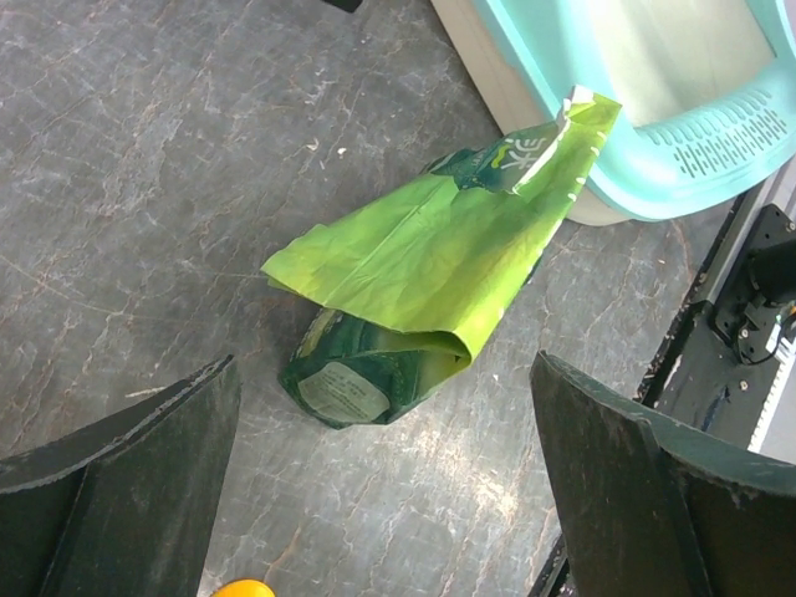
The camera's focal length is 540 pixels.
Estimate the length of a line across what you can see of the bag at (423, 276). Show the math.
Actual size ≈ 24.3 cm
Edges: (281, 372), (591, 165)
Size in pixels = √((591 - 281)² + (372 - 165)²) = 373 px
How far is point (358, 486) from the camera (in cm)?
40.0
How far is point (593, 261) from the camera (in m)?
0.53
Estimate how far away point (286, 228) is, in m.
0.43
